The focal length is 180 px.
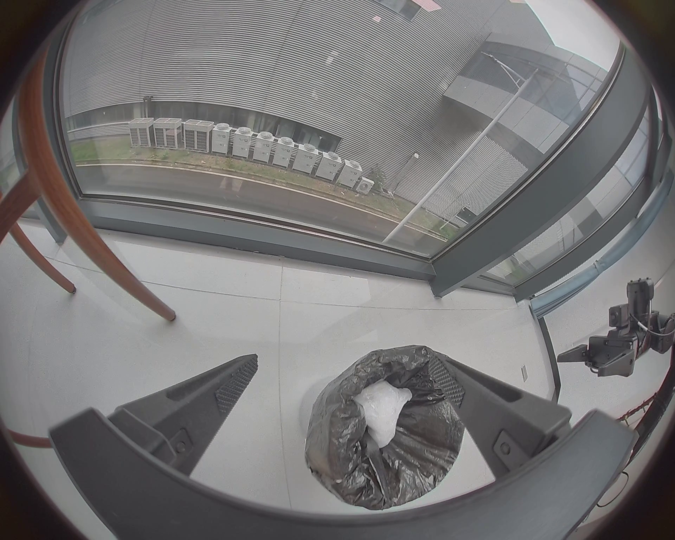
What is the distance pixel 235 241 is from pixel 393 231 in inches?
20.85

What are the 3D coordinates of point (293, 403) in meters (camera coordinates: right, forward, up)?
(-0.100, 0.350, -0.300)

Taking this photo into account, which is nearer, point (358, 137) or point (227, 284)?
point (358, 137)

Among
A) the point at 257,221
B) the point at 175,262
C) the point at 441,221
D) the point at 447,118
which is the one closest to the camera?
the point at 447,118

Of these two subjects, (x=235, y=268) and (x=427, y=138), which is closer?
(x=427, y=138)

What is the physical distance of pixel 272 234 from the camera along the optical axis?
50.7 centimetres

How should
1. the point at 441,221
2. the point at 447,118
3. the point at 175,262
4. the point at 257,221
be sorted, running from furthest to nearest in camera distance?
the point at 441,221
the point at 257,221
the point at 175,262
the point at 447,118

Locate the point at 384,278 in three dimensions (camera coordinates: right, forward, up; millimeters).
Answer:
(177, 682, -31)

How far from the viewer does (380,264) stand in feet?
2.11

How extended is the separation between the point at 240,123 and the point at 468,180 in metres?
0.62

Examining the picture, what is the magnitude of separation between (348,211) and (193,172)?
0.46m

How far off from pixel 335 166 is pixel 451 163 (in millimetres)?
319

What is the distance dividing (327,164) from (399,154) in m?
0.18

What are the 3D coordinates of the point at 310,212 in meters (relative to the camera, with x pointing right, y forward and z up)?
(-0.083, 0.542, 0.178)

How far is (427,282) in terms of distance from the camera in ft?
2.60

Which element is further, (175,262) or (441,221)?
(441,221)

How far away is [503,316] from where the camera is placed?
41.57 inches

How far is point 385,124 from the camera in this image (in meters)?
0.33

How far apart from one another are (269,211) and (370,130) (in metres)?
0.36

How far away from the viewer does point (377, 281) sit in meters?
0.66

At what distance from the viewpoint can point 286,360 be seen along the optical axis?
0.40 metres

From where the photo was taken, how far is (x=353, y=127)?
0.33 meters

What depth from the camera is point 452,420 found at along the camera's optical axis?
21.0 cm
